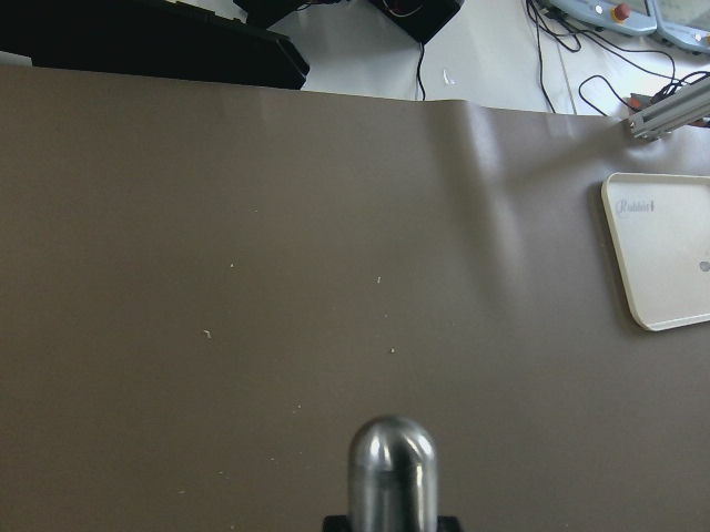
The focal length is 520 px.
Which is the more faraway one, point (622, 253) or point (172, 368)?

Point (622, 253)

Checking: how far is point (297, 251) from my camera right now?

44.4 centimeters

Estimate the distance from the camera to point (617, 478).

51.2 centimeters

From this vantage point, how far off is point (94, 98)?

41.0 centimeters

Say the depth of point (132, 166).

40.9 centimeters

Find the depth of point (351, 369).

43.8 centimeters

